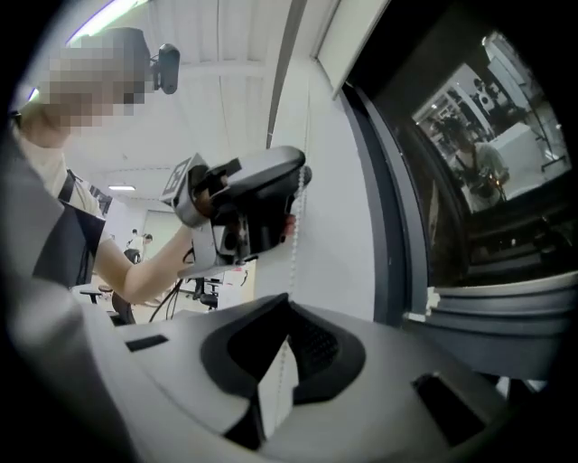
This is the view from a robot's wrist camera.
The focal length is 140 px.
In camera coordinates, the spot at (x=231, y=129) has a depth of 148 centimeters.
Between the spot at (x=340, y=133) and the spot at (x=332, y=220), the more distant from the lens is the spot at (x=340, y=133).
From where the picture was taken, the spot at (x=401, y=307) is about 20 centimeters away.
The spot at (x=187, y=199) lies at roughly 12 centimeters from the camera.
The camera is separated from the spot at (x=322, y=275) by 22 centimeters.
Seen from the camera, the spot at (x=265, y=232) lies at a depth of 17 centimeters.
